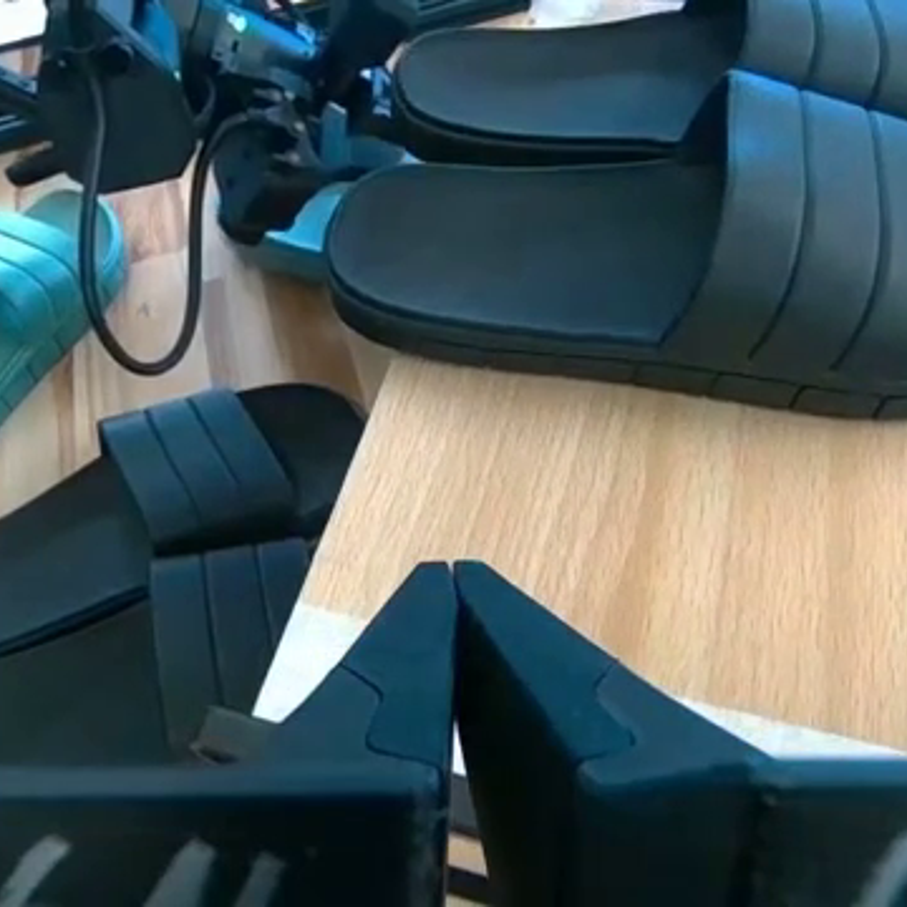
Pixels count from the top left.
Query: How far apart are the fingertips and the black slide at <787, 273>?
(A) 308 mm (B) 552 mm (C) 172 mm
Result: C
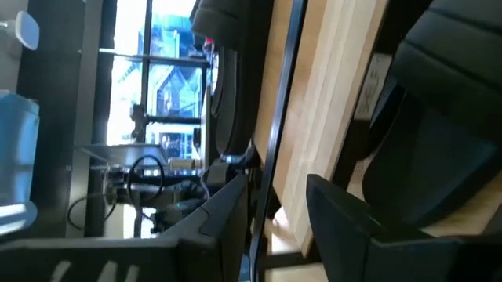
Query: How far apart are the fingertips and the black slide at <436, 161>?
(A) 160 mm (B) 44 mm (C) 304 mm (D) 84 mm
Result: A
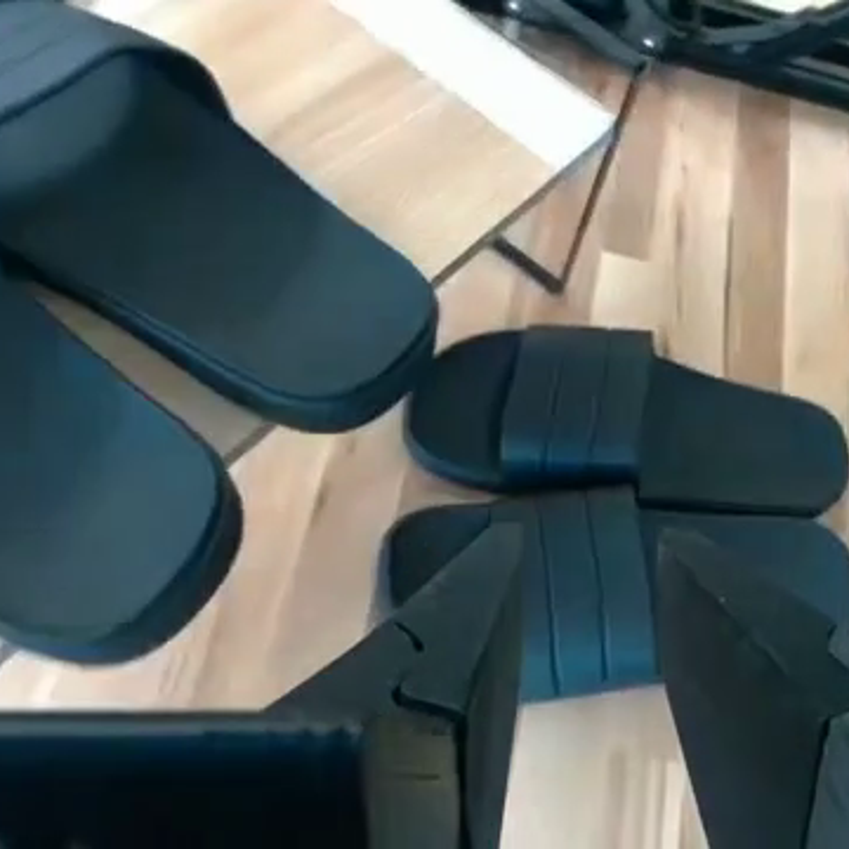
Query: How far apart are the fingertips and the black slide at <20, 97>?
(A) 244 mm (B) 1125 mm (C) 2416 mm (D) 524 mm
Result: A
